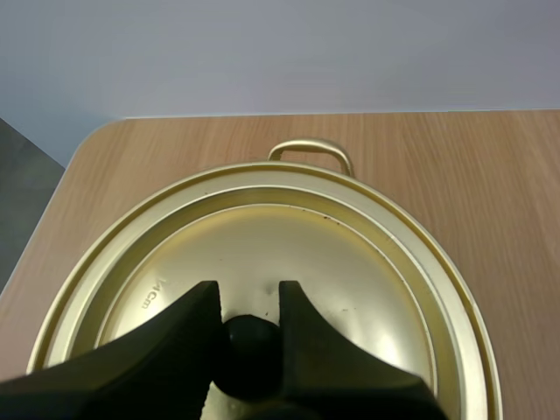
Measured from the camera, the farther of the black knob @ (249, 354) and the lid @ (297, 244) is the lid.
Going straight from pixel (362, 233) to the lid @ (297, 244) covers 2.9 cm.
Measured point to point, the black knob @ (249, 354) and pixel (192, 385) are 2.1 cm apart.
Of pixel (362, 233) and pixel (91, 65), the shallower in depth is pixel (362, 233).
